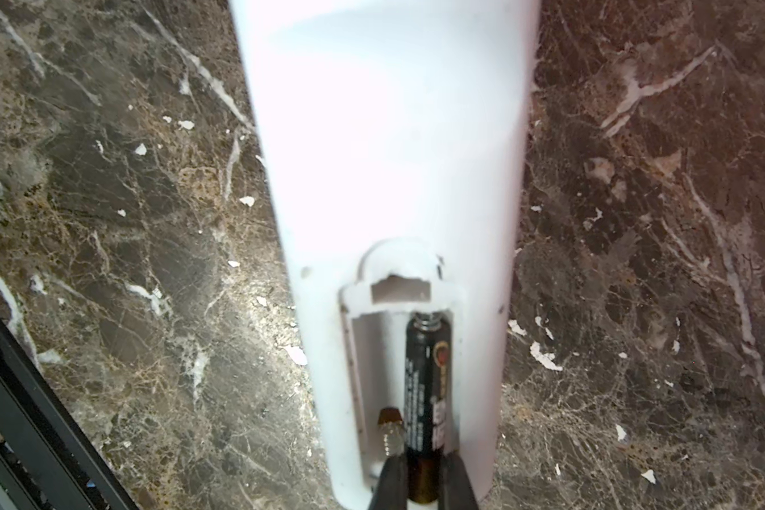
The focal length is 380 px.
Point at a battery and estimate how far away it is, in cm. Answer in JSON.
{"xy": [429, 326], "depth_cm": 8.3}
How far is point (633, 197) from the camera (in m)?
0.211
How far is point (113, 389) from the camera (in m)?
0.231
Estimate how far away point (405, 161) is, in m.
0.066
